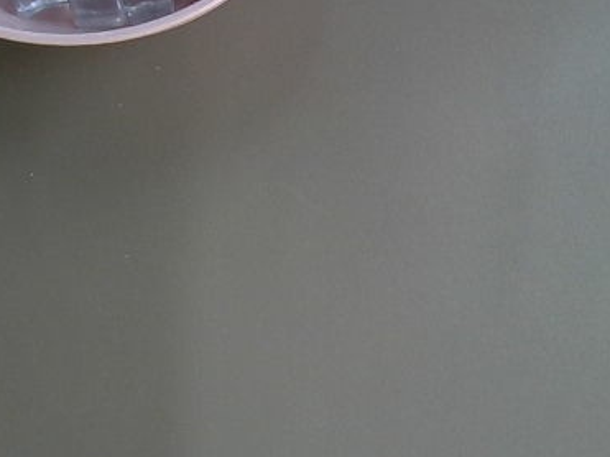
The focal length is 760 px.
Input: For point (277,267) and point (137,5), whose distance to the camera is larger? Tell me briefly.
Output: Of point (277,267) and point (137,5), the one with the larger depth is point (277,267).
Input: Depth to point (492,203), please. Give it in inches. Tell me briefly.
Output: In camera coordinates, point (492,203) has a depth of 14.1 in.
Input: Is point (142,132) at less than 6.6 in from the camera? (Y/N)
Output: N.
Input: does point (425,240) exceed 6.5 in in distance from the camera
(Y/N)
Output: Y.
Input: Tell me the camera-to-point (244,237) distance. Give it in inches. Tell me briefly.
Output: From the viewpoint of this photo, point (244,237) is 14.0 in away.
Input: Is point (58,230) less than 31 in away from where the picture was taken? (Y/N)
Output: Y.
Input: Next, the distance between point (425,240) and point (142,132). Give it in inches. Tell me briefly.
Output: The straight-line distance between point (425,240) and point (142,132) is 5.6 in.
